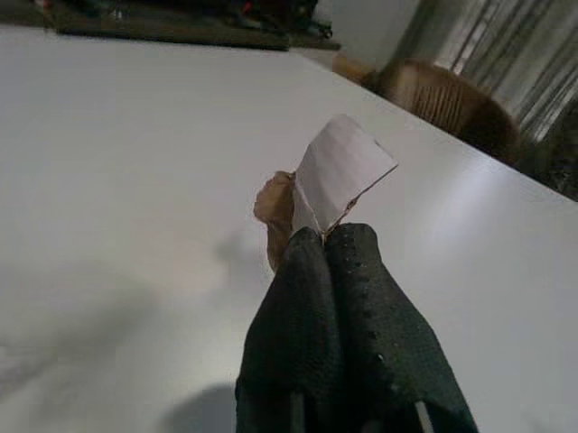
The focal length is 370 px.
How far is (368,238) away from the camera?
0.293ft

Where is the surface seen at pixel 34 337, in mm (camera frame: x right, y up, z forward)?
(-115, -54, 160)

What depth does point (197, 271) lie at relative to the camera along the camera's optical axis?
224 millimetres

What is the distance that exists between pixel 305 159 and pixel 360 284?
5.8cm

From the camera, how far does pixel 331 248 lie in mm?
87

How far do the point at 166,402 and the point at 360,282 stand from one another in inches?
5.19

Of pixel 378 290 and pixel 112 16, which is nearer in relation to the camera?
pixel 378 290

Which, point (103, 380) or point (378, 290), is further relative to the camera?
point (103, 380)

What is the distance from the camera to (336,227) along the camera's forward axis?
97 mm

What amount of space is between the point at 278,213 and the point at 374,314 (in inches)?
2.75

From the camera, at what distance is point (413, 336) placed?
6.1 centimetres

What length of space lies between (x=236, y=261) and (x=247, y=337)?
17.7 cm

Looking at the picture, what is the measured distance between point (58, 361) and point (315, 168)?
0.140m

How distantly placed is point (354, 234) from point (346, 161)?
0.024m

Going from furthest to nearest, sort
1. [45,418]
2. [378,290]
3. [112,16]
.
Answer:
[112,16] → [45,418] → [378,290]

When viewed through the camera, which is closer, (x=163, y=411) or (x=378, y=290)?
(x=378, y=290)

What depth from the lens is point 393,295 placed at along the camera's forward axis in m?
0.068

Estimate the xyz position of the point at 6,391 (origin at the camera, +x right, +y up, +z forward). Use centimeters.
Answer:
(-11.1, -6.8, 14.0)

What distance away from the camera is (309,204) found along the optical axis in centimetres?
10.8

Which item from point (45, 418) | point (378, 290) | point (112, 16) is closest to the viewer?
point (378, 290)

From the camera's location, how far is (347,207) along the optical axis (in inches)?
3.83

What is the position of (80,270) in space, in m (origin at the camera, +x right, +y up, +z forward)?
(-0.116, -0.029, 0.197)

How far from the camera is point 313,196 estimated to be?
0.352 ft
